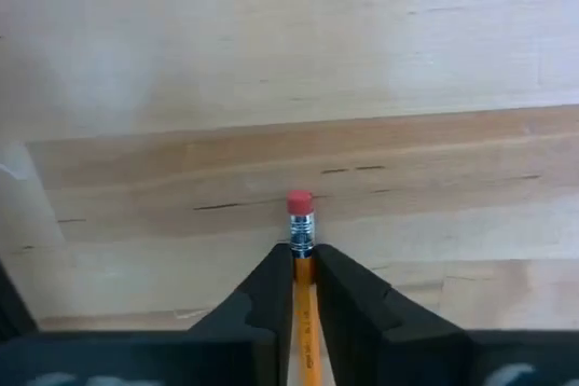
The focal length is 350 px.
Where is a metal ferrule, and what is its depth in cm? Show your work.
Position in the image: (301, 221)
Edge pixels: (302, 216), (302, 257)
Apparent size = 257 - 216 = 41 px
Actual size: about 1.2 cm
Distance from the camera = focal length * actual size / apparent size = 350 * 1.2 / 41 = 10.2 cm
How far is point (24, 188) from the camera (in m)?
0.115
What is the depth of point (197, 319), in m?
0.129
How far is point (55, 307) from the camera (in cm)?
14.0
